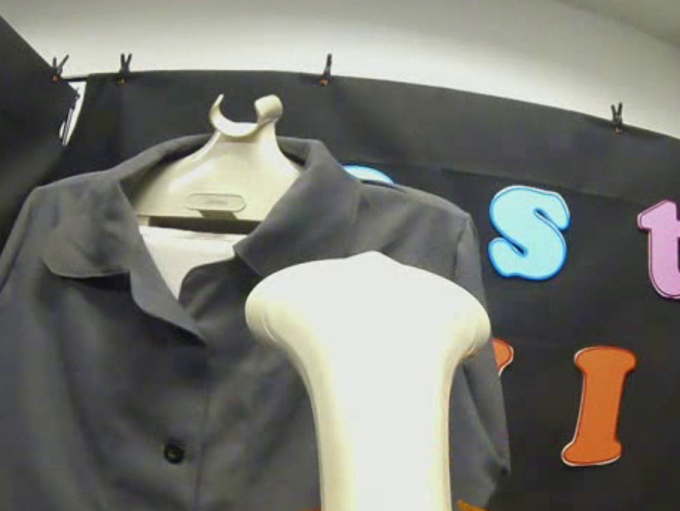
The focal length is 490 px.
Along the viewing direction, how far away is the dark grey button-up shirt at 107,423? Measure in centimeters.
Depth: 30.8 cm.
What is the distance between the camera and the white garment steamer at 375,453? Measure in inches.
Approximately 4.5 in.
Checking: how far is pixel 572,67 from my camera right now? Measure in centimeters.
Approximately 189.0 cm.
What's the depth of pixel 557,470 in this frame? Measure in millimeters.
Somewhere near 897 mm.
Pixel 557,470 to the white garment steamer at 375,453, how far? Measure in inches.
About 40.5 in.
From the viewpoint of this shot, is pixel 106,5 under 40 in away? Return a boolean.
False
